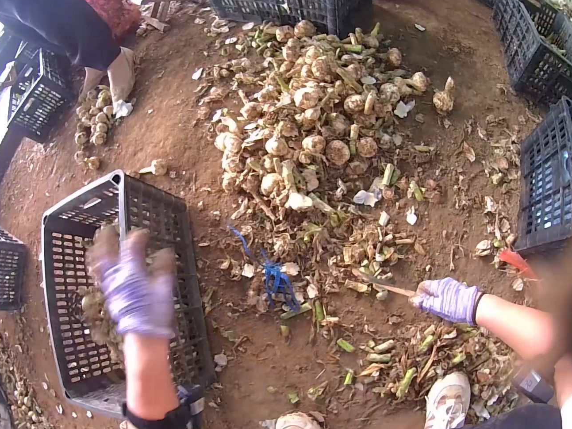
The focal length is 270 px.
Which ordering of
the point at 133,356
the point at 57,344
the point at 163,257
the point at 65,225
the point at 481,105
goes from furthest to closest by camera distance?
the point at 481,105 > the point at 65,225 > the point at 57,344 > the point at 163,257 > the point at 133,356

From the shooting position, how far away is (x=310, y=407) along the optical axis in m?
0.463

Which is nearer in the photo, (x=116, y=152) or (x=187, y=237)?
(x=187, y=237)

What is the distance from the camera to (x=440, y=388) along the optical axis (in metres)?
0.385

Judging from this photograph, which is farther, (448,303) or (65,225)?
(65,225)

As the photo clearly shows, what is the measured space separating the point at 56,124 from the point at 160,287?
1154mm

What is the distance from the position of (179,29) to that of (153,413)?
111.7 cm

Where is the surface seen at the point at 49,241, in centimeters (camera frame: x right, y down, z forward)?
(-53.2, 4.8, 43.9)

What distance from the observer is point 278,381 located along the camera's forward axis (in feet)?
1.610

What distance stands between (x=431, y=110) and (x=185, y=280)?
70.7cm

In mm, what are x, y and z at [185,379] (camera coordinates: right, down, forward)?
(-187, 312, 421)

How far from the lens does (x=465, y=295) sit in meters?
0.322

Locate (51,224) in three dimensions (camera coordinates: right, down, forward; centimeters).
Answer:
(-53.3, 1.0, 45.1)

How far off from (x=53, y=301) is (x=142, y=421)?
40.4 centimetres

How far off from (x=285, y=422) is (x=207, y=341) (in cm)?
25.0

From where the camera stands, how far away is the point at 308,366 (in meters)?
0.488

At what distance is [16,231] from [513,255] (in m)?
1.743

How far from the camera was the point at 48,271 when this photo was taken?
420 mm

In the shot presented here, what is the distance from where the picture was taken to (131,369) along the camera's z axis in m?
0.235

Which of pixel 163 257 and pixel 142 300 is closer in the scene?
pixel 142 300

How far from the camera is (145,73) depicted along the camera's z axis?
30.21 inches

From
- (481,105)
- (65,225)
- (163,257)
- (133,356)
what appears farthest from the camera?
(481,105)

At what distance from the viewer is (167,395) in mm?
242
